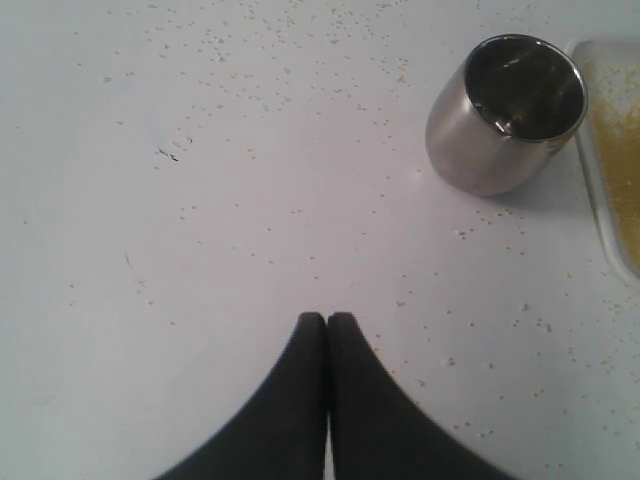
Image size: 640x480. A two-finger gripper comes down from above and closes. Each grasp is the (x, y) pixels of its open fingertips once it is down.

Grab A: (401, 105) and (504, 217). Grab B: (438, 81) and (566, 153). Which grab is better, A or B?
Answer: B

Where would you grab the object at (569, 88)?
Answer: [[436, 74], [571, 165]]

